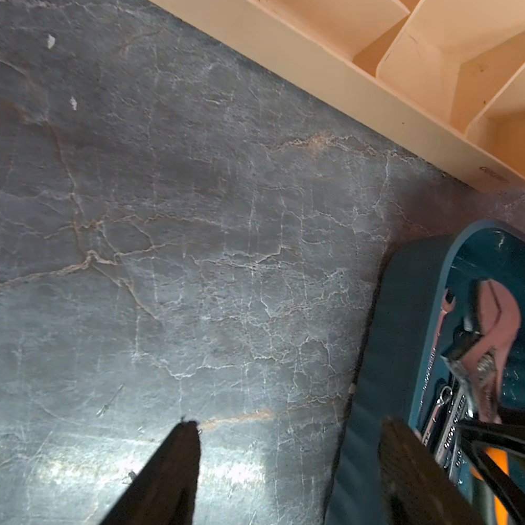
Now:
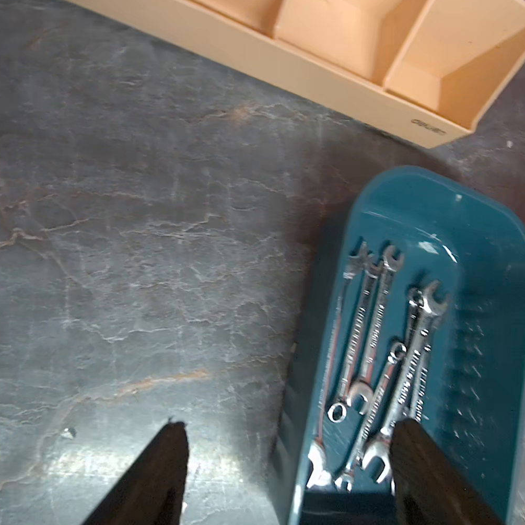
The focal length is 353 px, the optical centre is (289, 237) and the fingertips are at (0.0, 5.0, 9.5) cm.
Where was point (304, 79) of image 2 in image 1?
[389, 118]
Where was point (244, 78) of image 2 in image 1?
[323, 106]
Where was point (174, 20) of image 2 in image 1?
[277, 45]
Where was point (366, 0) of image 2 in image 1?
[449, 44]
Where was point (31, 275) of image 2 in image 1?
[102, 303]
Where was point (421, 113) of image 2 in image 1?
[494, 162]
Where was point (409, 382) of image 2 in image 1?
[455, 427]
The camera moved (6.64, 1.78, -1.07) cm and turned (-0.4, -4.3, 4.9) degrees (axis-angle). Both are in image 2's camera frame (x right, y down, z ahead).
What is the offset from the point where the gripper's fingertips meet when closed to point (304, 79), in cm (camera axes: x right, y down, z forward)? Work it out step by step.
Match in image 1: (389, 118)
Lens distortion: small
With the camera's turn undone = (389, 118) rotated by (0.4, 4.3, -4.9) degrees = (408, 103)
Disparity in x = 408 − 304 = 104 px
Pixels from centre = 408 − 289 = 119 px
Depth = (focal length × move right − pixels from centre × move ahead) ÷ disparity = (353 × 6.64 − 119 × (-1.07)) ÷ 104 = (2343.92 − (-127.33)) ÷ 104 = 2471.25 ÷ 104 = 23.8 cm
Right of the camera ≈ 1.0 cm
Down from the camera ≈ -10.0 cm
From the fingertips = (right, down, depth) − fingertips = (1.0, -10.0, 23.8) − (0.0, 5.0, 9.5) = (1.0, -15.0, 14.3) cm
Between the fingers? no
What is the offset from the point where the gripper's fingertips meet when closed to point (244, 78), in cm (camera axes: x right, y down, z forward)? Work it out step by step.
Match in image 1: (323, 106)
Lens distortion: small
With the camera's turn undone = (323, 106) rotated by (0.4, 4.3, -4.9) degrees = (338, 98)
Disparity in x = 338 − 244 = 94 px
Pixels from centre = 338 − 289 = 49 px
Depth = (focal length × move right − pixels from centre × move ahead) ÷ disparity = (353 × 6.64 − 49 × (-1.07)) ÷ 94 = (2343.92 − (-52.43)) ÷ 94 = 2396.35 ÷ 94 = 25.5 cm
Right of the camera ≈ -3.3 cm
Down from the camera ≈ -10.8 cm
From the fingertips = (right, down, depth) − fingertips = (-3.3, -10.8, 25.5) − (0.0, 5.0, 9.5) = (-3.3, -15.8, 16.0) cm
Between the fingers? no
